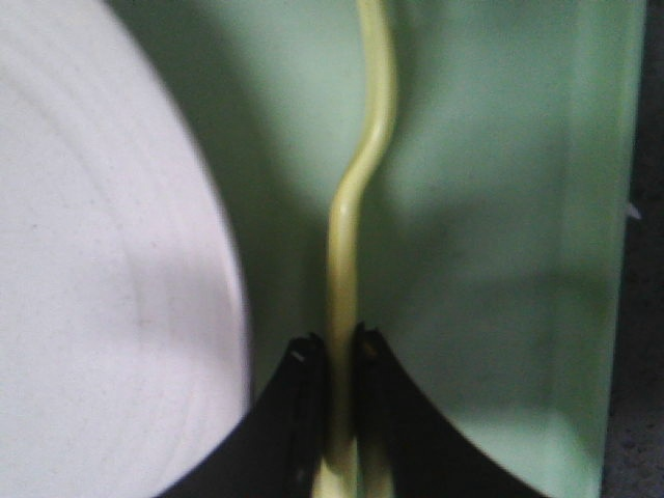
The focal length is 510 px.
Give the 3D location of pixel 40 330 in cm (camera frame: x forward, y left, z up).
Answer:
(13.5, 7.5, -2.4)

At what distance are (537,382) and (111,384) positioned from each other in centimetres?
10.8

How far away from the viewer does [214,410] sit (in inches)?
5.07

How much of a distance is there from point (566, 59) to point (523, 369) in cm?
7.1

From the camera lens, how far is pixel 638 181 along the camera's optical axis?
0.374ft

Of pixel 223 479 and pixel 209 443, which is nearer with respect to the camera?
pixel 223 479

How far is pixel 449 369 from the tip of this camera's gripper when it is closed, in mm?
29

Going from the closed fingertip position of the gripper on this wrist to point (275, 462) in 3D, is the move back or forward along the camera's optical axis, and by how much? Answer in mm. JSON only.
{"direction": "back", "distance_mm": 48}

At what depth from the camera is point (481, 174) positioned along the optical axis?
0.115 metres

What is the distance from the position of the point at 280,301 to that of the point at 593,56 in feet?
0.289

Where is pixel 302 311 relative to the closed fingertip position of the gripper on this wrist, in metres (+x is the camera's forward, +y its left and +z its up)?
(0.012, 0.010, 0.013)

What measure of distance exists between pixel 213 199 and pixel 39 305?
0.224ft

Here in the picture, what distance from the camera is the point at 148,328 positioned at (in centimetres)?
12.9

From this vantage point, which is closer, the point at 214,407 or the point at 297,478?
the point at 297,478

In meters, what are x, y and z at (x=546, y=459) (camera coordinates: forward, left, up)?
(0.128, -0.054, -0.055)

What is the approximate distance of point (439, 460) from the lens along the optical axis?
68 mm

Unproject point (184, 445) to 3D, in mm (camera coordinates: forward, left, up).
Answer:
(133, 37, -54)

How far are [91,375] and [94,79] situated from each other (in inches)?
3.00

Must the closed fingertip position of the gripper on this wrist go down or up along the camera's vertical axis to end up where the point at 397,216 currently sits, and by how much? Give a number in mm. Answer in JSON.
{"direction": "up", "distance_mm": 37}

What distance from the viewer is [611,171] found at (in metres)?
0.108

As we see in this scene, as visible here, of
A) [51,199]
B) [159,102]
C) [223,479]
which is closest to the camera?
[223,479]

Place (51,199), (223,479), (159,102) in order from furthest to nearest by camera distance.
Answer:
(51,199), (159,102), (223,479)

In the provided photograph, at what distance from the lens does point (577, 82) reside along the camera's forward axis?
109 mm

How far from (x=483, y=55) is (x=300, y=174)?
0.048m

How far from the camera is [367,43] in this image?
112 millimetres

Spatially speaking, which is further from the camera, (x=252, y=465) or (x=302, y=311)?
(x=302, y=311)

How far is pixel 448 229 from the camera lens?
119mm
